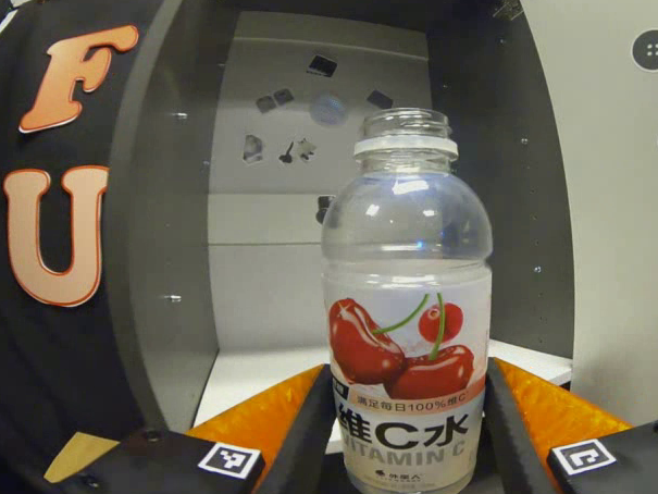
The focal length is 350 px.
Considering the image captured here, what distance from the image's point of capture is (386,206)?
0.363 feet

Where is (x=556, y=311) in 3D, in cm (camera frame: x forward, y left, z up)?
(31.1, -23.8, -8.8)

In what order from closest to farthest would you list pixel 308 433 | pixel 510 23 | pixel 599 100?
1. pixel 308 433
2. pixel 599 100
3. pixel 510 23

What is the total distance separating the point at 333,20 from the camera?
518mm

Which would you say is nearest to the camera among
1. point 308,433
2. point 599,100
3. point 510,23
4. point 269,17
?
point 308,433

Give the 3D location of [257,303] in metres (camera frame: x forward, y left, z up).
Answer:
(0.493, 0.106, -0.092)

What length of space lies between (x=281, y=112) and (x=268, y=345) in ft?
1.314

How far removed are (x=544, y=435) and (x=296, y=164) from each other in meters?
0.497

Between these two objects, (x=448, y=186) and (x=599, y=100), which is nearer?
(x=448, y=186)

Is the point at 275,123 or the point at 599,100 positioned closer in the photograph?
the point at 599,100

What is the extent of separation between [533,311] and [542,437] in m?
0.323

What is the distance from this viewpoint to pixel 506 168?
377 mm

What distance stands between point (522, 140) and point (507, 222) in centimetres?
11.6

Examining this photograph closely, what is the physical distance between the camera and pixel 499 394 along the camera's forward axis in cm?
10.7

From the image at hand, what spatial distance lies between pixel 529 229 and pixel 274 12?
58.5 cm

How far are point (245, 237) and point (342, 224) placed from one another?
0.391 m

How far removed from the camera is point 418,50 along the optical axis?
21.90 inches

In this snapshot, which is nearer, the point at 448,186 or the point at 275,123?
the point at 448,186

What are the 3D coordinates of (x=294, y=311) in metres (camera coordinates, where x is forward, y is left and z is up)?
(0.502, 0.053, -0.107)

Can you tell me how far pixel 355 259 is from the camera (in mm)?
114

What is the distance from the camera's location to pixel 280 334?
499 millimetres

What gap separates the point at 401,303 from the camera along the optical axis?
0.103 m

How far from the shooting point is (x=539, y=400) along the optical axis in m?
0.094
